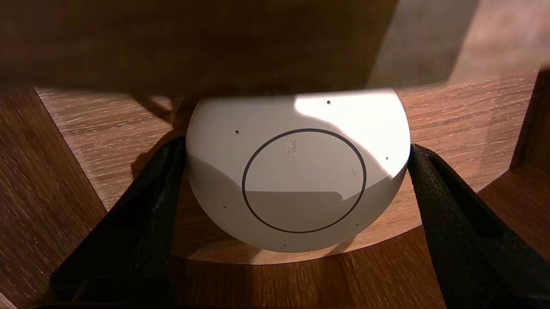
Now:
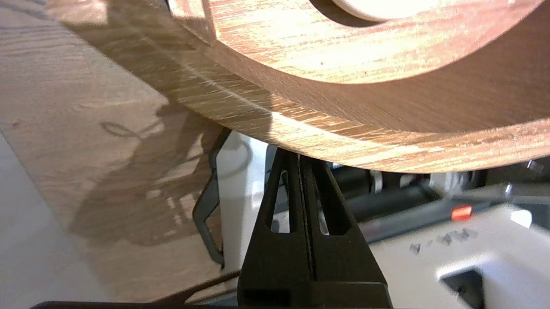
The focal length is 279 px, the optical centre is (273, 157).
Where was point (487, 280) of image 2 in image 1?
out of view
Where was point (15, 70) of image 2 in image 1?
out of view
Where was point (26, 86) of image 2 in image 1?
out of view
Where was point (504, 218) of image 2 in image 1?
out of view
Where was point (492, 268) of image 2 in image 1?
out of view
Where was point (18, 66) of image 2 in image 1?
out of view
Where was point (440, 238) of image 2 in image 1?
out of view
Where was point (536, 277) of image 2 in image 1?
out of view
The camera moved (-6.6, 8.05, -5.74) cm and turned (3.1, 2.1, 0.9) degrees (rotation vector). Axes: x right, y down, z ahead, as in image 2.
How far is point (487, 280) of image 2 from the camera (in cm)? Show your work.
Match in image 1: out of view, so can't triangulate
Estimated depth ≈ 25.9 cm
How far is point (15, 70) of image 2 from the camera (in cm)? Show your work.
Match in image 1: out of view, so can't triangulate
Estimated depth ≈ 65.1 cm
